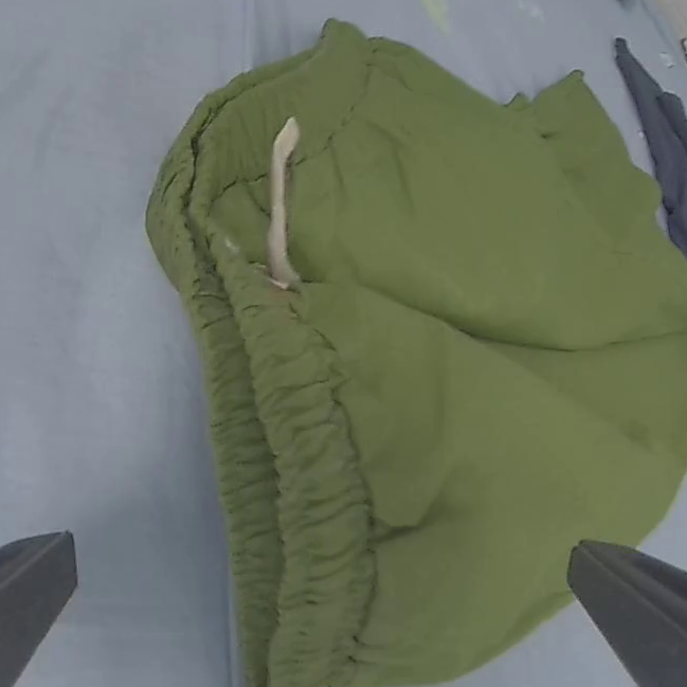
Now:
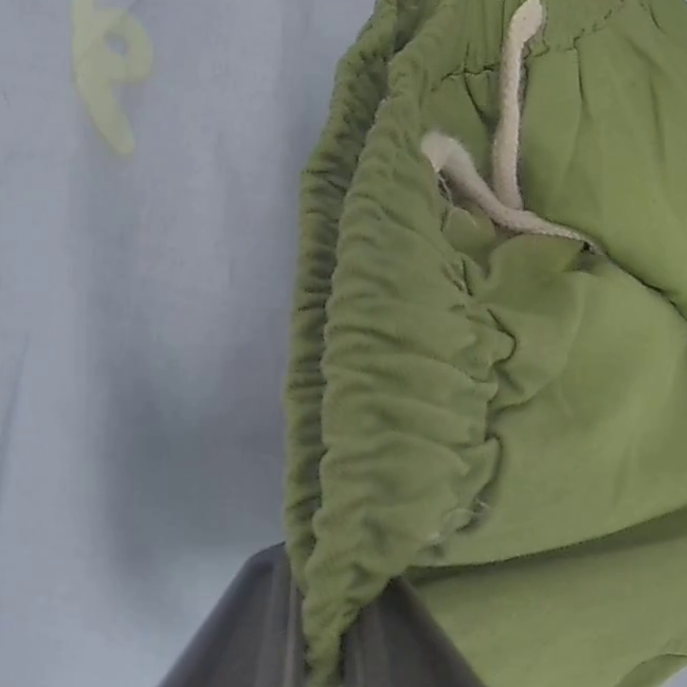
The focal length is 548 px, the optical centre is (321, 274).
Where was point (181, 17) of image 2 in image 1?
out of view
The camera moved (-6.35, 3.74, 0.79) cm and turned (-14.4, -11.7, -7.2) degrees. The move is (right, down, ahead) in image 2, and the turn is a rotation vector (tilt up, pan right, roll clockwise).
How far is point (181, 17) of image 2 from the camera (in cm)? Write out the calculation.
Same point in image 1: out of view, so can't triangulate
Depth ≈ 13.7 cm
